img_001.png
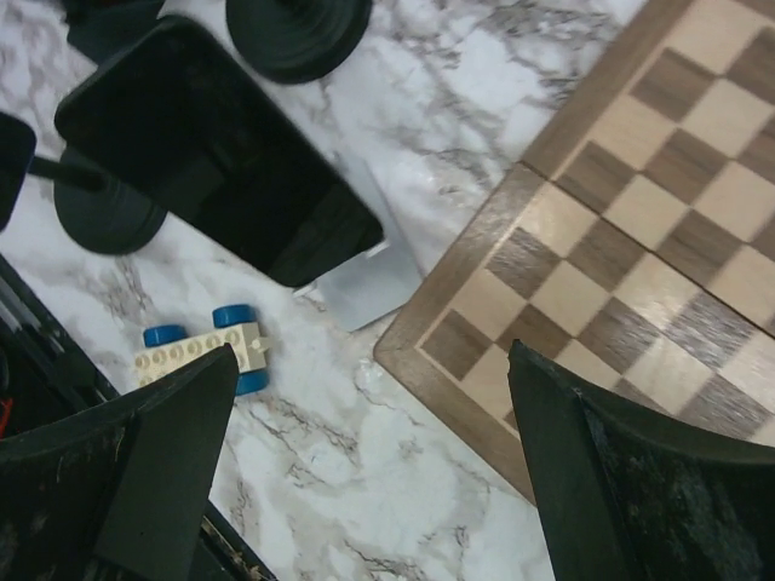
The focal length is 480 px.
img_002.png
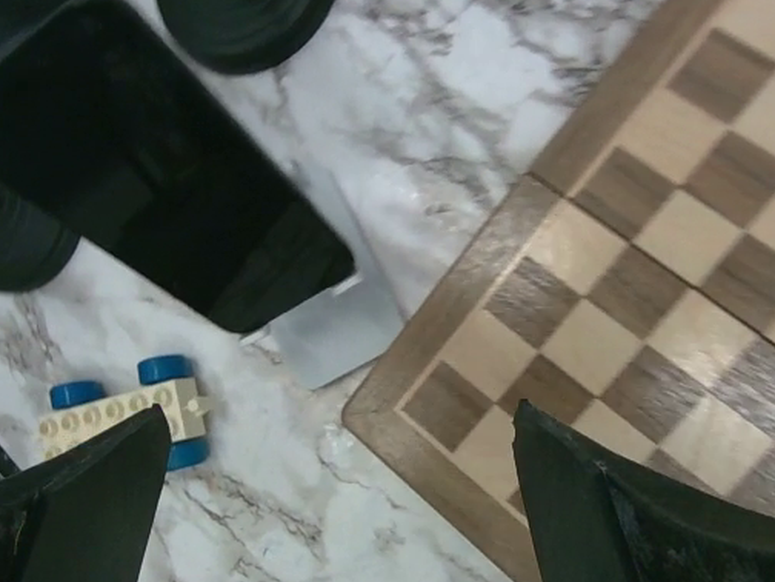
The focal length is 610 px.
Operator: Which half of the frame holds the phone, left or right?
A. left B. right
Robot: A
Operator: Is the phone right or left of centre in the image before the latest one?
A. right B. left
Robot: B
